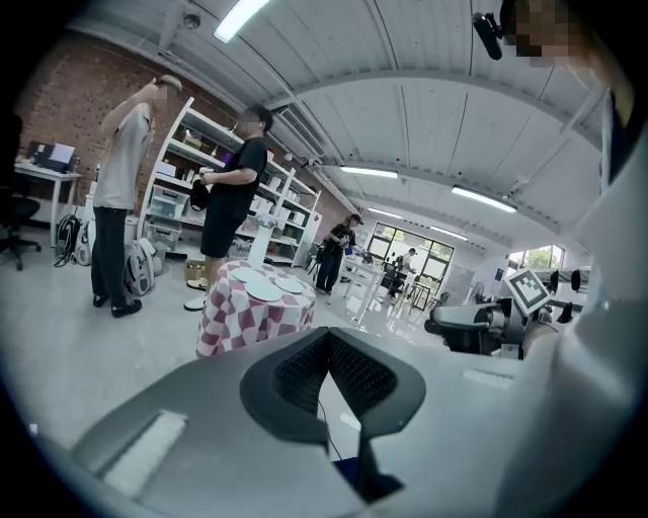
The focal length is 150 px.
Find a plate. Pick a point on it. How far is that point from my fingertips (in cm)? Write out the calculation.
Where the fingertips would meet: at (336, 326), depth ~ 11.0 cm
Plate: at (289, 284), depth ~ 77.0 cm
Forward = object depth - fingertip depth = 77.0 - 11.0 = 66.0 cm
Right of the fingertips ~ -19.6 cm
Down from the fingertips ~ 9.2 cm
Total distance = sqrt(forward**2 + right**2 + down**2) = sqrt(66.0**2 + (-19.6)**2 + 9.2**2) = 69.5 cm
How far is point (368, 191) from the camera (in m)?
4.59
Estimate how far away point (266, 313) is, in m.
0.54
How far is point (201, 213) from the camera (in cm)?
162.5
